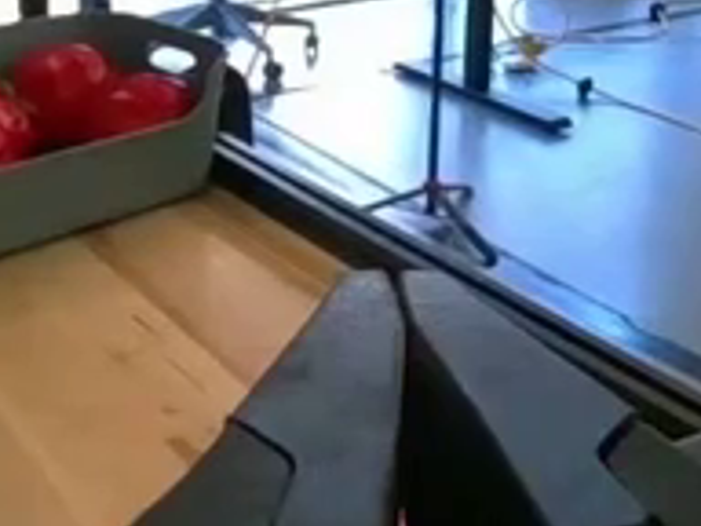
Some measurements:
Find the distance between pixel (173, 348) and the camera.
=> 0.50 m
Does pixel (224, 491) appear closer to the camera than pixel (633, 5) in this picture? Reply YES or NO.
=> YES
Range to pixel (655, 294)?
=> 2.54 m
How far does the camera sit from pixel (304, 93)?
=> 3.76 m
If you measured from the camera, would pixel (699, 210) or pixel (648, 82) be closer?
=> pixel (699, 210)
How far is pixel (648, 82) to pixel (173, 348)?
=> 3.59 m
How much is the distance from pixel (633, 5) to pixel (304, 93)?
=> 1.75 m
